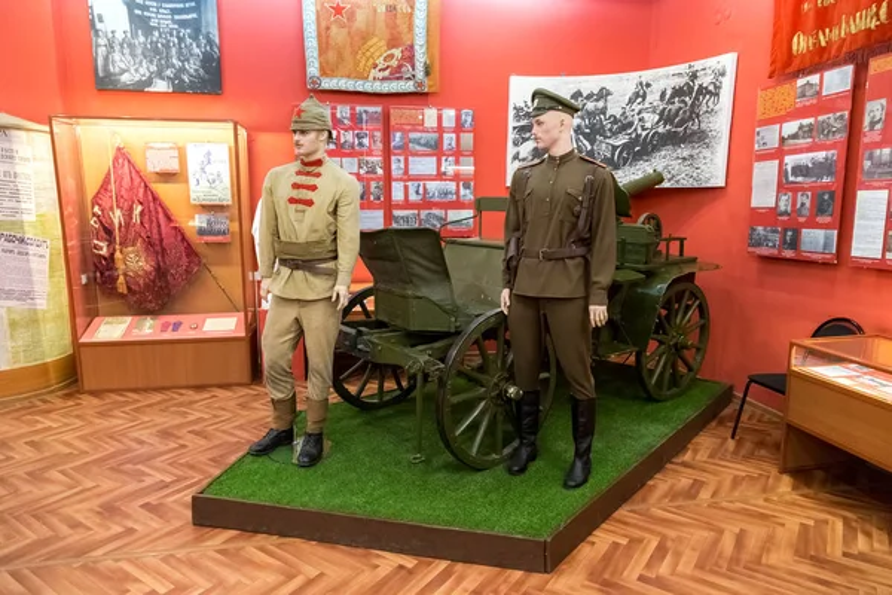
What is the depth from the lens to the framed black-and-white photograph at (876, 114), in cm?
361.7
